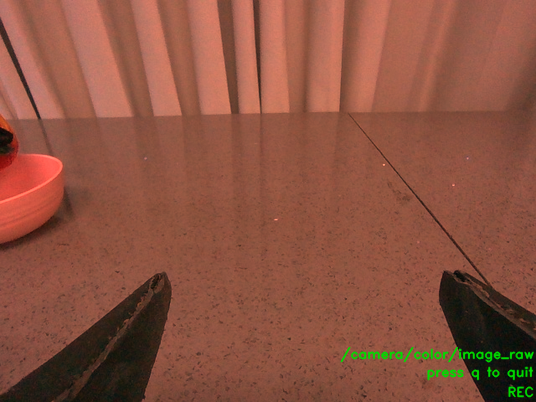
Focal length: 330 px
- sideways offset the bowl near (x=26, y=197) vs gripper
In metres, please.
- Probably 0.223 meters left.
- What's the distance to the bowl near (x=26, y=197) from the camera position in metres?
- About 0.292 meters.
